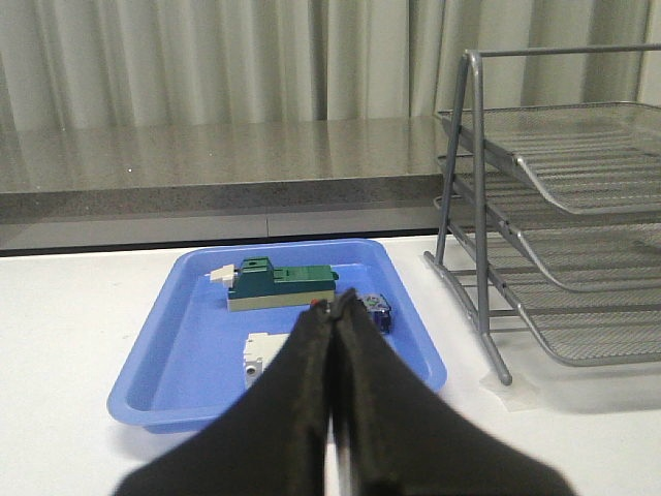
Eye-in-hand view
Which of the point at [407, 218] and the point at [27, 103] is at the front, depth-wise? -> The point at [407, 218]
what depth is the point at [302, 21] at -> 1.195 m
Seen from the camera, which is farther off, the point at [43, 237] or the point at [626, 331]? -> The point at [43, 237]
What's the range from the camera to the point at [647, 448]? -> 0.359 m
What's the depth to the point at [521, 398]? -> 0.417 m
Quick check: how far is the point at [302, 21] from the point at [647, 448]? -> 1.091 m
